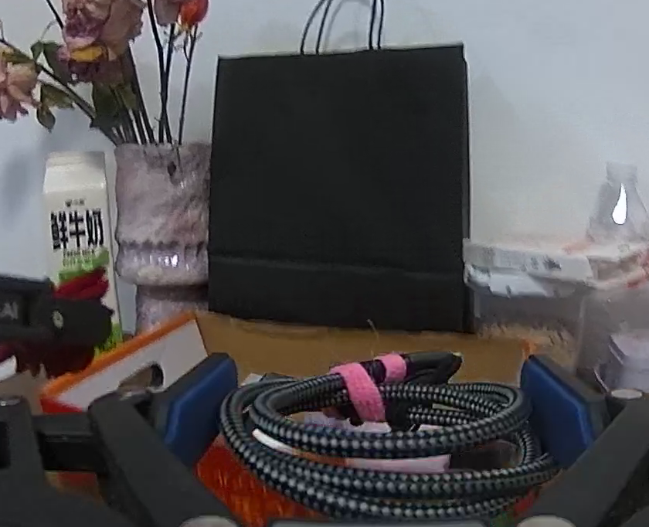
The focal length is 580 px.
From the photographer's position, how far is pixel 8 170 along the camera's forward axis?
792 millimetres

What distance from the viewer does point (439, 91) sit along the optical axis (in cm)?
46.5

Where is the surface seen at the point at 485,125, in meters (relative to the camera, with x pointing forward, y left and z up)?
(0.571, -0.167, 0.144)

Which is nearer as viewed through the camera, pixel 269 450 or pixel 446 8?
pixel 269 450

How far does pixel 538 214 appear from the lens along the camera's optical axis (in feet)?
1.872

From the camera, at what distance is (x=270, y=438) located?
0.364 feet

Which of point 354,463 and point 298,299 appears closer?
point 354,463

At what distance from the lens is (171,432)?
10.1 centimetres

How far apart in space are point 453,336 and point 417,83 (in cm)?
22.2

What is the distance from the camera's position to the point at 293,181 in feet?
1.749

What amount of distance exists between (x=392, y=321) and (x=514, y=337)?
11.2 centimetres

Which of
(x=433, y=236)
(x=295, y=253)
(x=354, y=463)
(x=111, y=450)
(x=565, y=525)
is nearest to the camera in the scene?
(x=565, y=525)

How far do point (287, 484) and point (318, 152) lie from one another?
0.442m

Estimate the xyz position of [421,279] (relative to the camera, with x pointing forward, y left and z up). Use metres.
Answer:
(0.502, -0.085, -0.014)

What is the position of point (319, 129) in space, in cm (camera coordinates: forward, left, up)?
(51.6, 0.6, 12.2)

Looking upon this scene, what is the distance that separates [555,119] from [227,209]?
34.7cm

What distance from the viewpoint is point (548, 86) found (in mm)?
542

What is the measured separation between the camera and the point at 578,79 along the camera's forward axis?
0.530 metres

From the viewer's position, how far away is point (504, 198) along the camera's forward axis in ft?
1.900

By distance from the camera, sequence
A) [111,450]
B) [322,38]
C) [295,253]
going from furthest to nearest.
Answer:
1. [322,38]
2. [295,253]
3. [111,450]

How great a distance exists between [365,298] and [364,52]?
0.223 metres

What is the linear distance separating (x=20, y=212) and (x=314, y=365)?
55.6 centimetres
